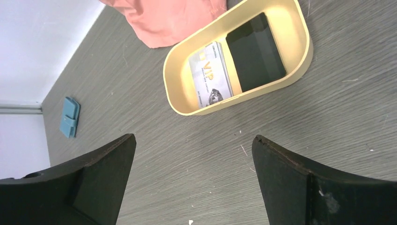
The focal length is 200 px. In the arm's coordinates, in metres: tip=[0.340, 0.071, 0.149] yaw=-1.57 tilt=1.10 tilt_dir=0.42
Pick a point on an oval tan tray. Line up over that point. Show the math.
Oval tan tray: pixel (178, 100)
Where the gripper would land: (260, 135)
Error right in the image: about -0.111 m
Error up in the image: about 0.050 m
Image right, in the arm's axes = (cos(yaw), sin(yaw)) = (cos(-1.57), sin(-1.57)) = (0.001, -1.000)
Image up, in the arm's axes = (-sin(yaw), cos(yaw)) = (1.000, 0.001)
Move = error right * image right + error up * image up = -0.111 * (0.001, -1.000) + 0.050 * (1.000, 0.001) = (0.050, 0.111) m
Target = tip + move = (0.340, 0.071) + (0.050, 0.111) = (0.390, 0.182) m
Length of the move = sqrt(0.050^2 + 0.111^2) = 0.122 m
Lined up before moving (within 0.02 m)? 0.122 >= 0.02, so no
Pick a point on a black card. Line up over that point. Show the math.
Black card: pixel (255, 51)
Where the gripper would land: (260, 135)
Error right in the image: about 0.001 m
Error up in the image: about 0.103 m
Image right, in the arm's axes = (cos(yaw), sin(yaw)) = (cos(-1.57), sin(-1.57)) = (0.001, -1.000)
Image up, in the arm's axes = (-sin(yaw), cos(yaw)) = (1.000, 0.001)
Move = error right * image right + error up * image up = 0.001 * (0.001, -1.000) + 0.103 * (1.000, 0.001) = (0.103, -0.001) m
Target = tip + move = (0.340, 0.071) + (0.103, -0.001) = (0.443, 0.070) m
Length of the move = sqrt(0.103^2 + (-0.001)^2) = 0.103 m
Lined up before moving (within 0.02 m)? 0.103 >= 0.02, so no
